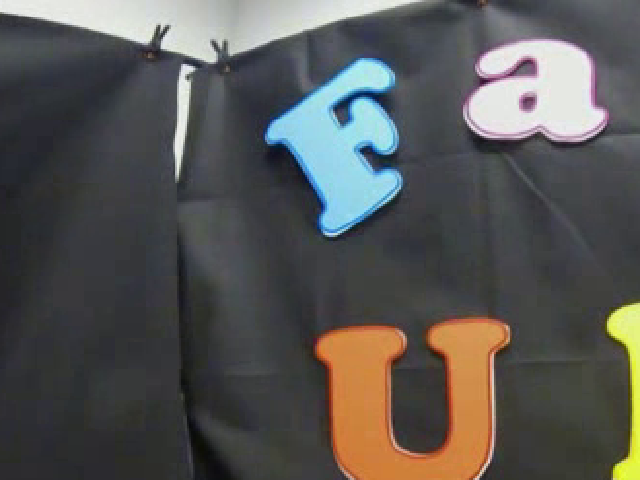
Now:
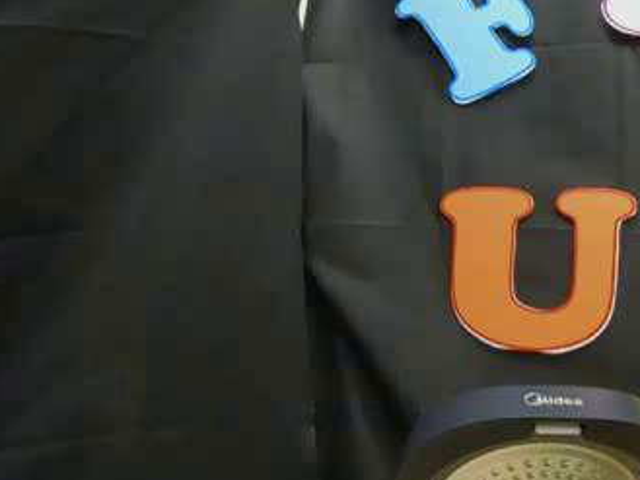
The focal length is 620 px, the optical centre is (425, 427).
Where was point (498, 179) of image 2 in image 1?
[370, 318]
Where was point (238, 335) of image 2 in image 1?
out of view
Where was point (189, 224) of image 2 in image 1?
[69, 379]
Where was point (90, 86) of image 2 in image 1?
out of view
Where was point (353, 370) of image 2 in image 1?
out of view
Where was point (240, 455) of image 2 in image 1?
out of view
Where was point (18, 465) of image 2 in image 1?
out of view
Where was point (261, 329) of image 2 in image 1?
out of view
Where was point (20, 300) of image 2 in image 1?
out of view
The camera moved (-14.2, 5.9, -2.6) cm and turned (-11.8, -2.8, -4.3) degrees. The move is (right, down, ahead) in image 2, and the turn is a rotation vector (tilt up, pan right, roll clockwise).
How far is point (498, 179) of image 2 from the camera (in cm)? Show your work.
Same point in image 1: (370, 318)
Lens distortion: too large to triangulate
Depth ≈ 94.4 cm
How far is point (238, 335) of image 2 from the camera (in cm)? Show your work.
Same point in image 1: out of view, so can't triangulate
Depth ≈ 101.2 cm
